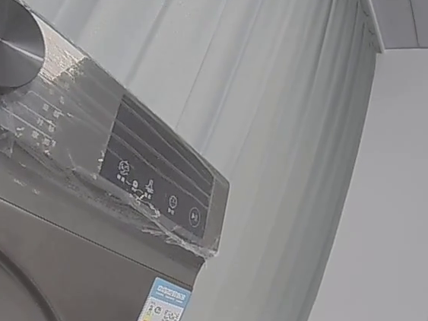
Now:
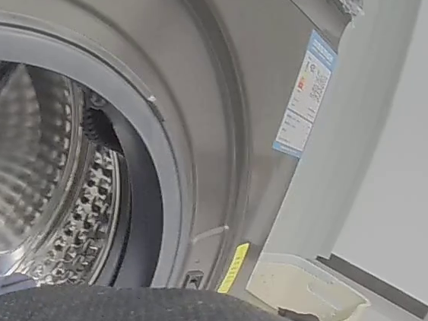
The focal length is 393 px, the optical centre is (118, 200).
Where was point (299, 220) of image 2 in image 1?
out of view
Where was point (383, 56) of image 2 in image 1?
[311, 235]
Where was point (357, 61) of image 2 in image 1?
[284, 242]
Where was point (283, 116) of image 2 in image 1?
out of view
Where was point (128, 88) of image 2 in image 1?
out of view
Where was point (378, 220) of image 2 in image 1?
out of view
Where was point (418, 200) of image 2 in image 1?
out of view
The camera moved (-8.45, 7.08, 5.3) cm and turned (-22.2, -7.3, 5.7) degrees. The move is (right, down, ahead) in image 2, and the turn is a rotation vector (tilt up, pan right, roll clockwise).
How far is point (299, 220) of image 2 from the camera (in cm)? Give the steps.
Same point in image 1: out of view, so can't triangulate
Estimated depth ≈ 180.0 cm
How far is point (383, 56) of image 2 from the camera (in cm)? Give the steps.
Same point in image 1: (311, 235)
Lens distortion: too large to triangulate
Estimated depth ≈ 172.9 cm
